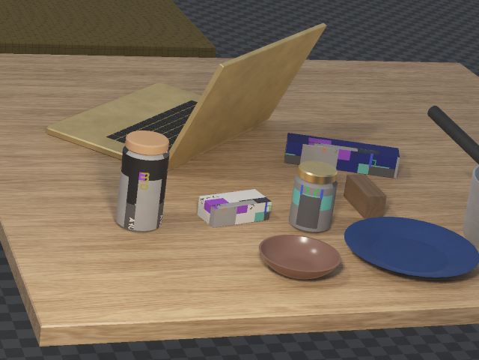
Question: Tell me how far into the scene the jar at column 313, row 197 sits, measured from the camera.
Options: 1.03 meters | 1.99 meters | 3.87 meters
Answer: 1.99 meters

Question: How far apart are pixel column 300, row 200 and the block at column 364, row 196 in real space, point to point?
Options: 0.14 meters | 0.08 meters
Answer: 0.14 meters

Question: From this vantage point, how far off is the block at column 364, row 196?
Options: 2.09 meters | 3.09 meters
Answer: 2.09 meters

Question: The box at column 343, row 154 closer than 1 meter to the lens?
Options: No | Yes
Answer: No

